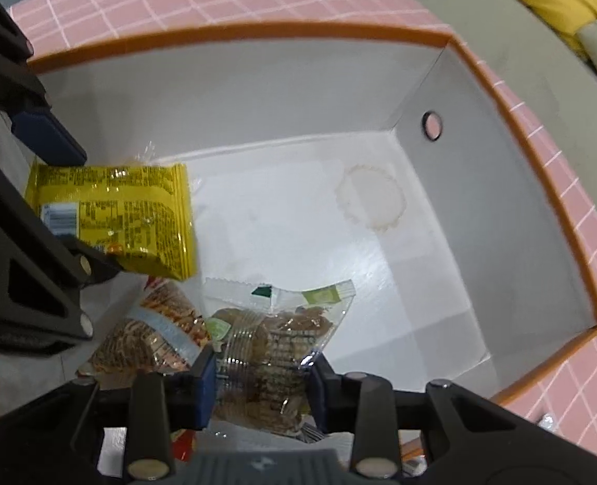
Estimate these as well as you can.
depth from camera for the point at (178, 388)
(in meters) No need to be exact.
0.09 meters
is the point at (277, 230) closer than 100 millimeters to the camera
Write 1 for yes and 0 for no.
0
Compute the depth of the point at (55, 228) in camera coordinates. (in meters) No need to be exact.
0.15 meters
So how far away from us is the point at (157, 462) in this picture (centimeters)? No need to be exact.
5 centimeters
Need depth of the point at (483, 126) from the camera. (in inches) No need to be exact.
9 inches
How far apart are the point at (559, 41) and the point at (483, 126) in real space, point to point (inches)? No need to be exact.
24 inches
